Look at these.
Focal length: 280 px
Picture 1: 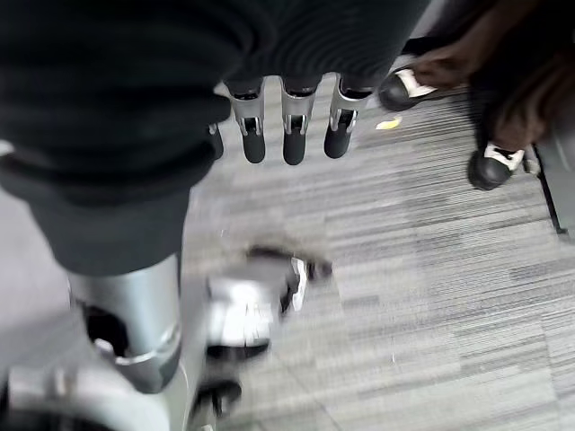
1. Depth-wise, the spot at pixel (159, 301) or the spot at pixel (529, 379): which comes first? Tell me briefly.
The spot at pixel (159, 301) is nearer the lens.
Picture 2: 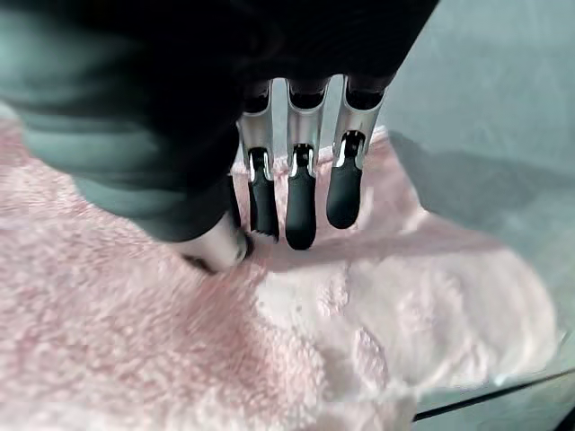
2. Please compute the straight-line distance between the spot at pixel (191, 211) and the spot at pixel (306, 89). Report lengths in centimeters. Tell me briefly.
Roughly 6.8cm in a straight line.
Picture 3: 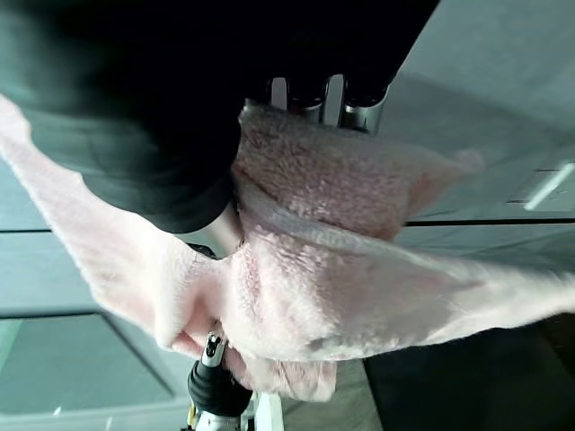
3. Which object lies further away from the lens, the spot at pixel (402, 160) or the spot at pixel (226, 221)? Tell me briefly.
the spot at pixel (402, 160)
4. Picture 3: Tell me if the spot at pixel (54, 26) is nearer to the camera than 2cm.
Nope
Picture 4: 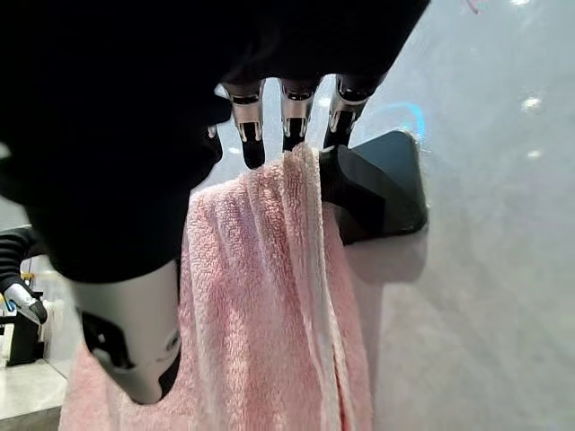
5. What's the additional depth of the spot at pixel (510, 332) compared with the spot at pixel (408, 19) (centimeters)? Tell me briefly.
Close to 7.2cm.
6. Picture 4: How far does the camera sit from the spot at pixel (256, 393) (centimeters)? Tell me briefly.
Roughly 17.7cm.
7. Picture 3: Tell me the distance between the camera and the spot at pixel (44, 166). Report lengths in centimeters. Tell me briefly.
The depth is 16.8cm.
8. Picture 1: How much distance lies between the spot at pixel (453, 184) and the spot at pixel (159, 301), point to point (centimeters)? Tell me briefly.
It comes to 77.8cm.
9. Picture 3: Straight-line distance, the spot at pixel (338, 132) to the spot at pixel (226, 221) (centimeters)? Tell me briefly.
I'd say 6.8cm.
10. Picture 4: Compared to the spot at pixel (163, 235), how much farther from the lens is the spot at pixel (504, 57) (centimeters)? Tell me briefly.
Looks like 12.2cm.
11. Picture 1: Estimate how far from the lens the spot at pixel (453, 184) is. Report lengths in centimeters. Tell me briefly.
69.0cm or so.
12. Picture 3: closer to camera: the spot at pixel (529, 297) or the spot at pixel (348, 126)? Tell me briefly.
The spot at pixel (348, 126) is in front.
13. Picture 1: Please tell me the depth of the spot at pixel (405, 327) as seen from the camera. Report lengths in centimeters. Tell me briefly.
The camera is 65.2cm from the spot at pixel (405, 327).
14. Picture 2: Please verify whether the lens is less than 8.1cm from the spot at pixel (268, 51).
Yep
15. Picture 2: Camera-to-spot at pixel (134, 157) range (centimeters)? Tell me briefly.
The camera is 5.3cm from the spot at pixel (134, 157).
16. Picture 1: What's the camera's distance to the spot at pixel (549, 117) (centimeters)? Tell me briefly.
59.7cm.
